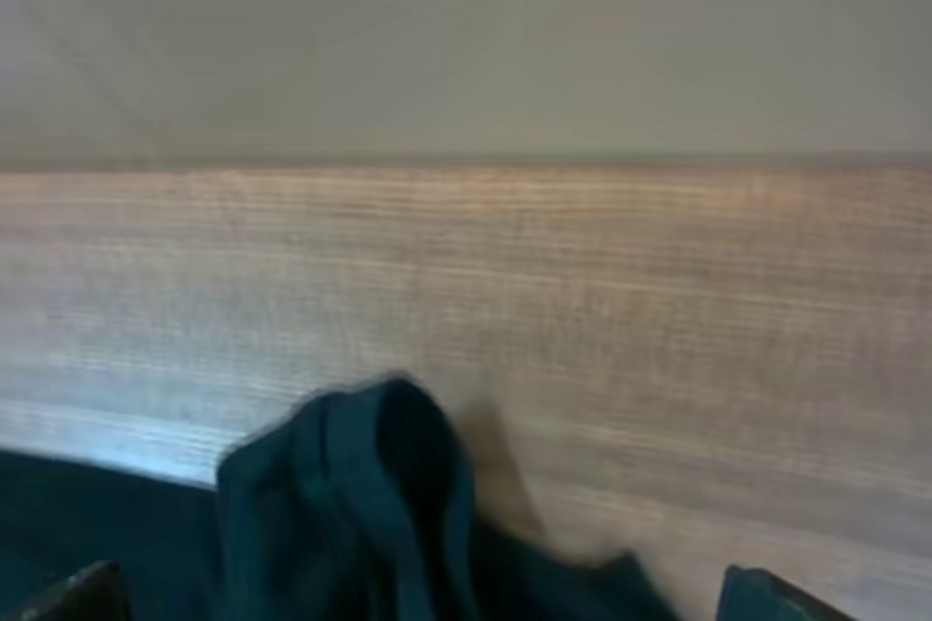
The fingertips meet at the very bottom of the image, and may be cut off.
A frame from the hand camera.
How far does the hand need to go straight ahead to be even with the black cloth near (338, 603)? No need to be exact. approximately 0.05 metres
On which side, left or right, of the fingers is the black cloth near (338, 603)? left
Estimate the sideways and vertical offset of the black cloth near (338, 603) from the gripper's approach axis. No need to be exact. 0.02 metres to the left, 0.05 metres down
